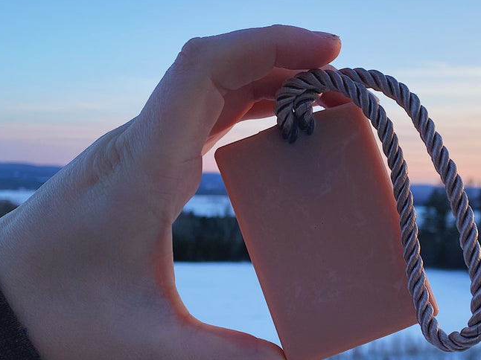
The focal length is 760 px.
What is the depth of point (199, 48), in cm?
28.1
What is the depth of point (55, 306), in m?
0.29
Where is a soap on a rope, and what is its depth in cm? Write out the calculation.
Pixel: (321, 233)
Opposite edges: (276, 128), (351, 346)
Size in the image = sqrt((351 - 276)**2 + (346 - 128)**2) = 231 px
Actual size ~ 8.7 cm
Depth = focal length * actual size / size in the image = 760 * 8.7 / 231 = 28.6 cm
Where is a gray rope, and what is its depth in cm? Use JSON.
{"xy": [444, 165], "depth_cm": 26.7}
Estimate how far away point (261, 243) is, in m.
0.29
